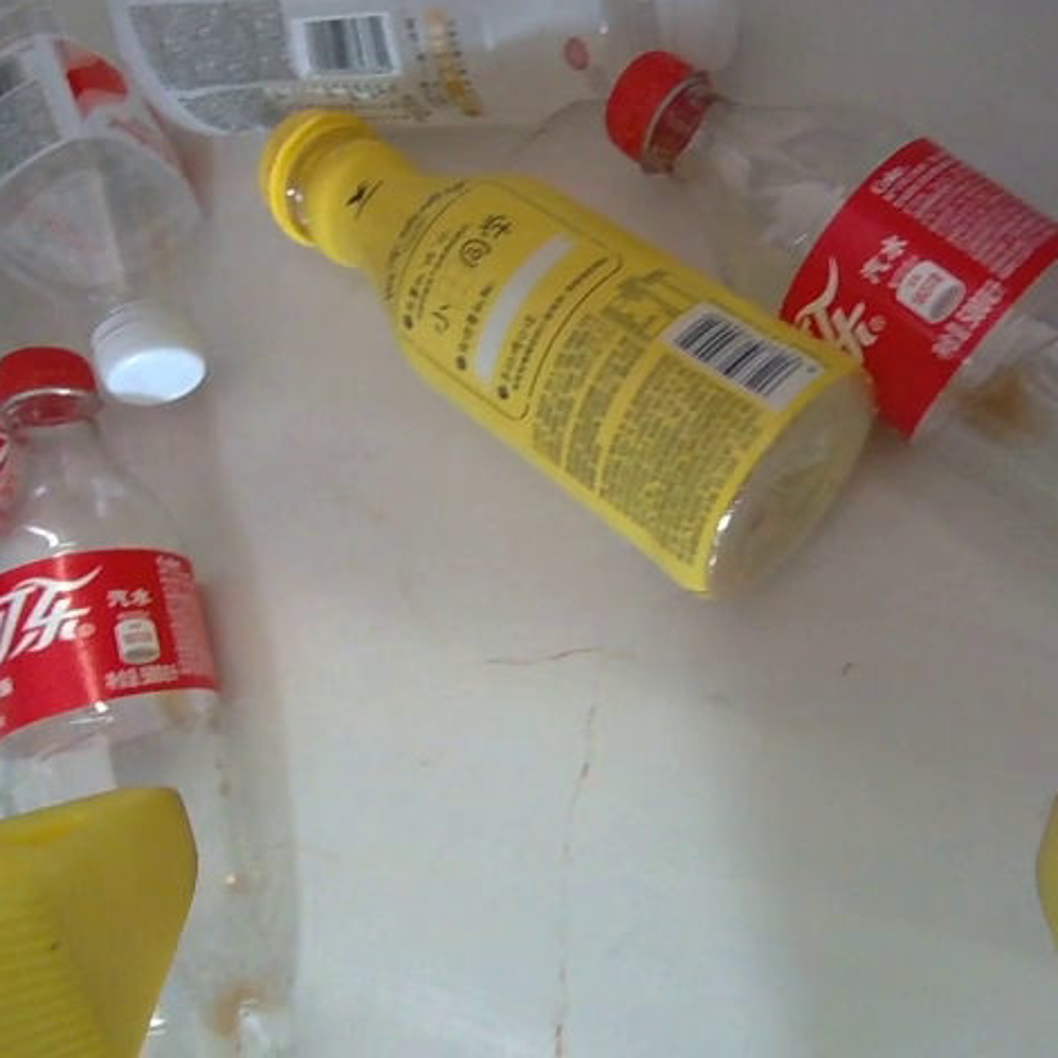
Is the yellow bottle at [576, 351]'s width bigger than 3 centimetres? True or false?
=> True.
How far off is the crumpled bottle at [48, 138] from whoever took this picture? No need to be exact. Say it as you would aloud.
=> Twenty-eight centimetres.
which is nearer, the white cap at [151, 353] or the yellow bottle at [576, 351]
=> The yellow bottle.
